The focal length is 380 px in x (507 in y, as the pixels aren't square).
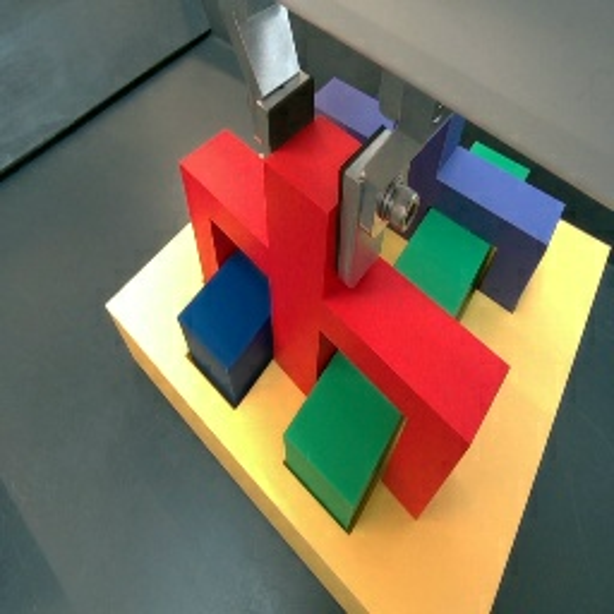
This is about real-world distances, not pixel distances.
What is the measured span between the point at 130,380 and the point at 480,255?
23.4 cm

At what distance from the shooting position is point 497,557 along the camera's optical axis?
16.2cm

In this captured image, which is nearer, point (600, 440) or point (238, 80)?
point (600, 440)

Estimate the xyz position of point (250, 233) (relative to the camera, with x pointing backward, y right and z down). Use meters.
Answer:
(-0.159, -0.021, -0.023)

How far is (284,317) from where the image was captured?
173 millimetres

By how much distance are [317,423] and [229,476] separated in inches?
3.93

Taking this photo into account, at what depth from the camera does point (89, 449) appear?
24.1cm

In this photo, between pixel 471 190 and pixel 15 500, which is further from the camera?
pixel 15 500

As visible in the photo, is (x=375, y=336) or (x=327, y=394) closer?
(x=375, y=336)

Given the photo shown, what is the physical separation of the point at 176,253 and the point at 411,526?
18.2 cm

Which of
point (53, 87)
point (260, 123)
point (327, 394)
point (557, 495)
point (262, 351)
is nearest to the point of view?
point (260, 123)

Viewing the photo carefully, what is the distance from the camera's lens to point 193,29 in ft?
1.515

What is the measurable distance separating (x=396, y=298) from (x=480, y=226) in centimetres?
9.6

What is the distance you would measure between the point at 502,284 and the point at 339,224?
0.139 m

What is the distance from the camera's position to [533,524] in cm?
21.9

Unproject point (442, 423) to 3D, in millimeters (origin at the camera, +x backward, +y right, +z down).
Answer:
(-121, 46, 28)

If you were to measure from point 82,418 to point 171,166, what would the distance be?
197mm

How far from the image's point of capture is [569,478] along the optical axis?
0.230 meters

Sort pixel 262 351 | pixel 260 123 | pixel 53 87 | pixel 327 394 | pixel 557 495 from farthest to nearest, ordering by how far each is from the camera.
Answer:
pixel 53 87, pixel 557 495, pixel 262 351, pixel 327 394, pixel 260 123

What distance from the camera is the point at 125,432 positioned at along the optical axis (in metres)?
0.246

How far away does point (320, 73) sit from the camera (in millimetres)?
405

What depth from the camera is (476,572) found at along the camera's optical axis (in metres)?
0.160

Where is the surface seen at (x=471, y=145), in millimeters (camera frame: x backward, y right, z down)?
(-339, 156, -111)
